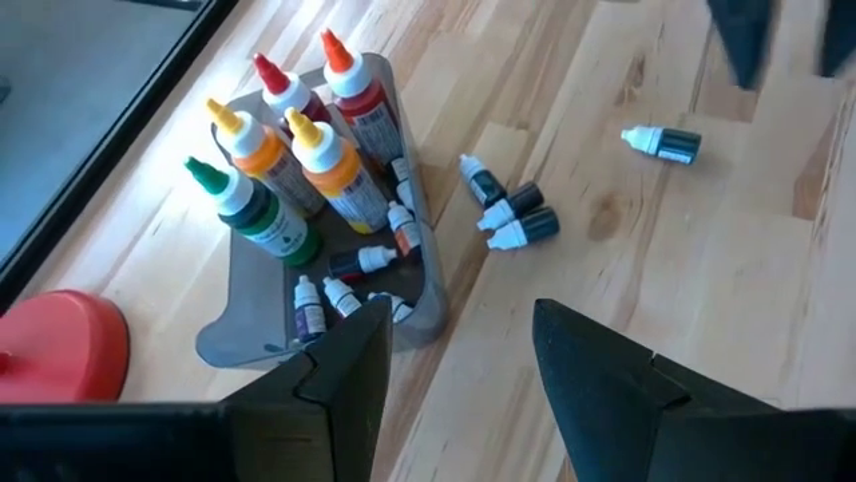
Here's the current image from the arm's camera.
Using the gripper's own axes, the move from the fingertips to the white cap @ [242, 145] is 12.9 cm left, 2.1 cm up and 17.8 cm forward.
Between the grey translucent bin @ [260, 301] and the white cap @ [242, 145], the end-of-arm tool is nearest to the white cap.
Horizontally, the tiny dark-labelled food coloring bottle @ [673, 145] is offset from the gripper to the right.
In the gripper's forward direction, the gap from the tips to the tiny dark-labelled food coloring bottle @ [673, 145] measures 19.1 cm.
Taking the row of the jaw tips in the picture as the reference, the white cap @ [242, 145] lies above it.
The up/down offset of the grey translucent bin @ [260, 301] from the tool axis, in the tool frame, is 9.8 cm down.
